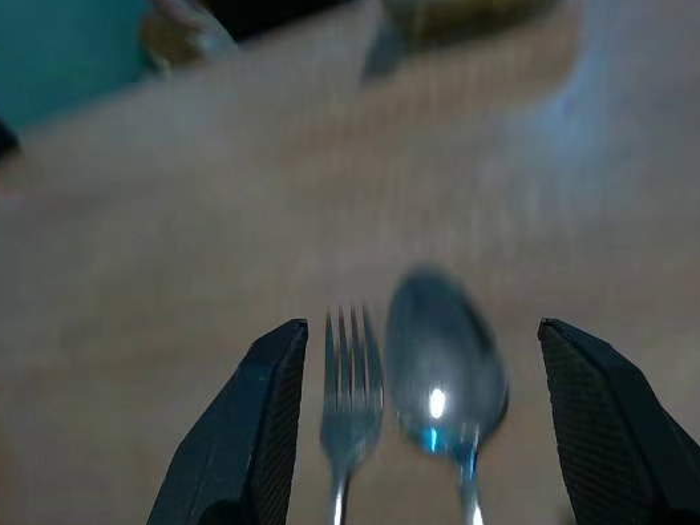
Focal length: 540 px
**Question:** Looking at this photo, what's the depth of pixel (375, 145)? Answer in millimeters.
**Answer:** Roughly 293 mm from the viewpoint.

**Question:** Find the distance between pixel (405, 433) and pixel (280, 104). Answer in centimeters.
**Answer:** Straight line: 28.2 cm.

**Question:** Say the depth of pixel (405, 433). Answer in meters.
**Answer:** Looks like 0.163 m.

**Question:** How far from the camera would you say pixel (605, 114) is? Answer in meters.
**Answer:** It's 0.229 m away.

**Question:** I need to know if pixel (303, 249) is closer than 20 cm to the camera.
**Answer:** No

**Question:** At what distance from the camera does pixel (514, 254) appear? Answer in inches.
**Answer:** Somewhere near 7.6 in.

